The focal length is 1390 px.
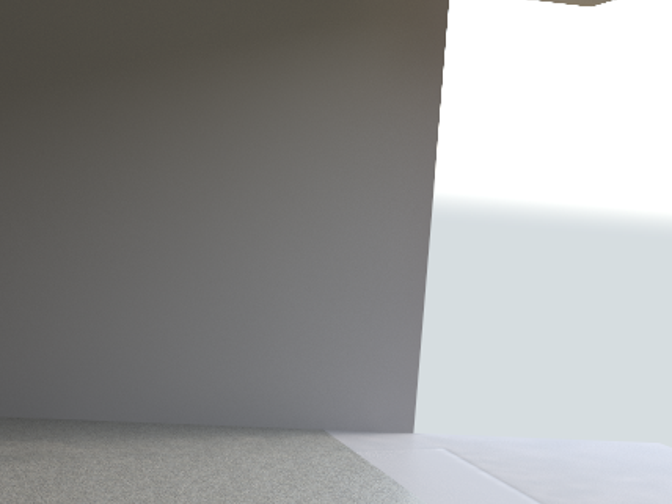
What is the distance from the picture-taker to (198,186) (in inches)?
275

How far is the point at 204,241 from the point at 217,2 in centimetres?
118

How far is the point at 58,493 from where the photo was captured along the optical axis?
5141 mm

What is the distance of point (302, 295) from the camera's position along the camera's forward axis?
7.15 metres

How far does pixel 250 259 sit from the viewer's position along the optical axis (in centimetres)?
707

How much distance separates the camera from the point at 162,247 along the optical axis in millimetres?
6962

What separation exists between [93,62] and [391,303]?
6.38ft

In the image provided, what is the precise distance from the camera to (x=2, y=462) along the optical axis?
18.6 feet

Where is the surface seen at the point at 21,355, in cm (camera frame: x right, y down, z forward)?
(-155, 51, 681)

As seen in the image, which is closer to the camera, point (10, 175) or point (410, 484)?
point (410, 484)

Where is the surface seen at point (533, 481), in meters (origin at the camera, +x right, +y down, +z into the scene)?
(0.88, 1.02, 6.18)

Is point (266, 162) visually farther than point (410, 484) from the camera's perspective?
Yes

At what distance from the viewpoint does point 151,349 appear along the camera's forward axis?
697 centimetres

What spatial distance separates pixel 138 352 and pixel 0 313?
703 millimetres

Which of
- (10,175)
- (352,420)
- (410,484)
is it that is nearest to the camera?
(410,484)

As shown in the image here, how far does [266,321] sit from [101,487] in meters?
1.95

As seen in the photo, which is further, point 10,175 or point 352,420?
point 352,420

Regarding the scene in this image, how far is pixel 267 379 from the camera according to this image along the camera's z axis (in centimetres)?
712

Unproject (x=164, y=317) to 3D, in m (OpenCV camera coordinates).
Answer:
(-0.86, 0.33, 6.98)

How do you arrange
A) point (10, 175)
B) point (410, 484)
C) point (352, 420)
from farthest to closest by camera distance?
point (352, 420), point (10, 175), point (410, 484)

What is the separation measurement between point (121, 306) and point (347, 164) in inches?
53.7

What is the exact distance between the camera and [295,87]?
23.3 ft

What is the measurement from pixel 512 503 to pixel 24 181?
286 cm
